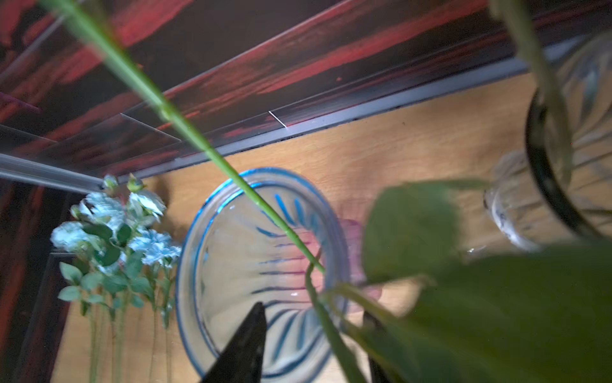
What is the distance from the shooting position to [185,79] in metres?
0.301

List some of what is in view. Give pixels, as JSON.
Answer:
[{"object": "rose stalk", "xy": [327, 325]}, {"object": "blurred leaf", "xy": [410, 228]}]

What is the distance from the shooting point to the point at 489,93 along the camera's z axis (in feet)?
0.905

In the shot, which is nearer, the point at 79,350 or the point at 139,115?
the point at 139,115

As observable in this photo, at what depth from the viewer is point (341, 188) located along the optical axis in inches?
12.88

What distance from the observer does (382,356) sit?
0.065 metres

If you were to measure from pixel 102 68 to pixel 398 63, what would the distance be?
39.0cm

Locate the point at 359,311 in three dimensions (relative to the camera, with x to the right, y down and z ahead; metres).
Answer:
(0.042, 0.097, 0.182)

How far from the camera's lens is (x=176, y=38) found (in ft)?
0.801

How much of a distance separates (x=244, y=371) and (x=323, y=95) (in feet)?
1.070

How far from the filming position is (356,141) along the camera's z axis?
0.336m

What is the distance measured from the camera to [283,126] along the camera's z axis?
15.88 inches

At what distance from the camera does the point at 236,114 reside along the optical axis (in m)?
0.373

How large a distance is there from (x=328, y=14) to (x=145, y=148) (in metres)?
0.478

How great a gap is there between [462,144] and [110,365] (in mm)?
747

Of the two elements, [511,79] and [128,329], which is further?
[128,329]

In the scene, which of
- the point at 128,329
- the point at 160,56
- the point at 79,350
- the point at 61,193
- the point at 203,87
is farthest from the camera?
the point at 61,193

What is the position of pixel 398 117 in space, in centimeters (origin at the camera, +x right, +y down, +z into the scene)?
(13.2, -10.0, 31.7)
